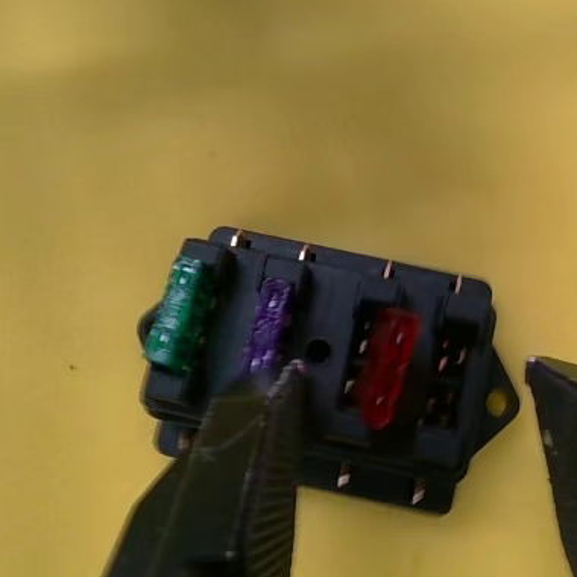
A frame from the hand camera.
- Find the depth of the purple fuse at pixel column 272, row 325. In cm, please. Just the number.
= 11.0
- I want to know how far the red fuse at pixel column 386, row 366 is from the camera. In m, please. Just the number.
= 0.111
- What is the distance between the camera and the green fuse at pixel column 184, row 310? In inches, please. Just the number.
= 4.3
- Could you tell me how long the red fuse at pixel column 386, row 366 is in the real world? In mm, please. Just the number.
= 22
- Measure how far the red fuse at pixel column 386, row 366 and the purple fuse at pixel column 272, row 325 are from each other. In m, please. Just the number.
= 0.022
